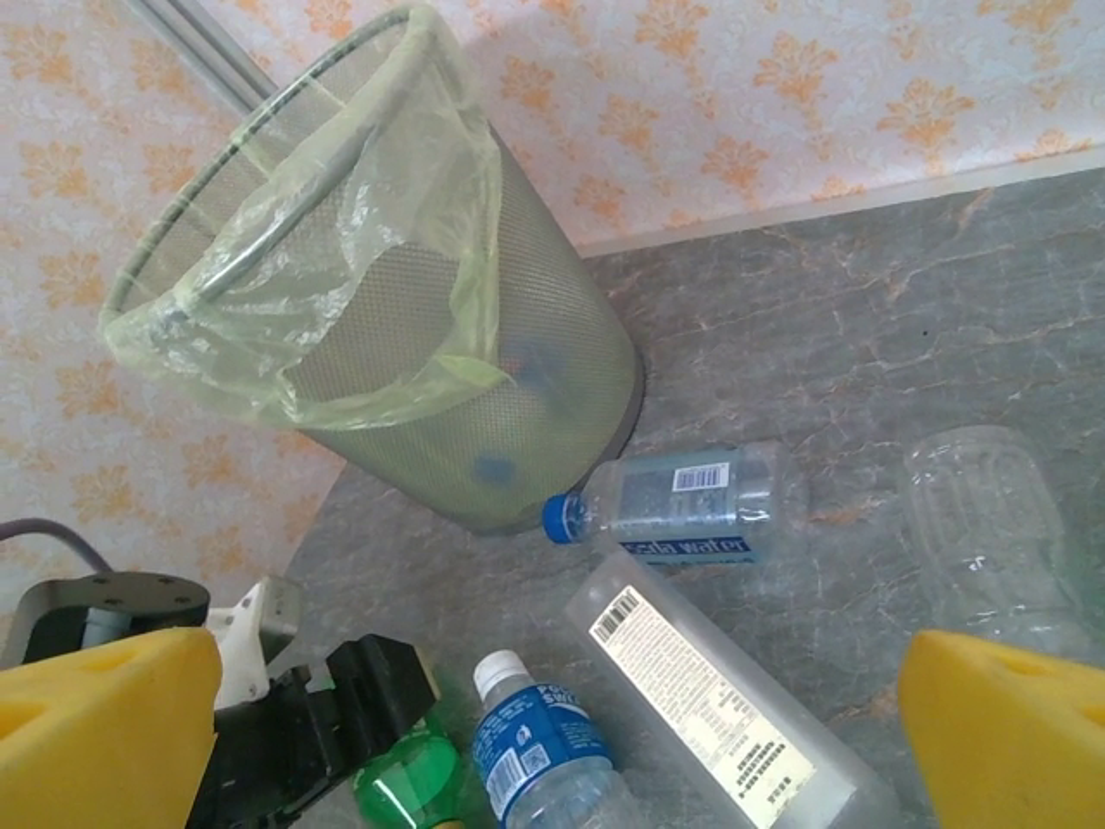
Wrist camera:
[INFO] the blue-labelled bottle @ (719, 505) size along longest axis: 162 mm
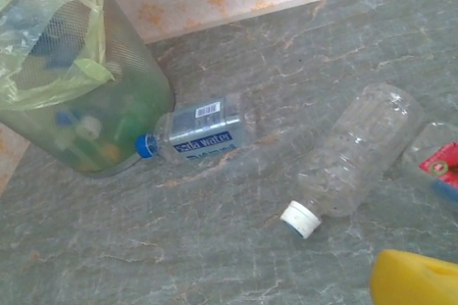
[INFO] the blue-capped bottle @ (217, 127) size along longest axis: 163 mm
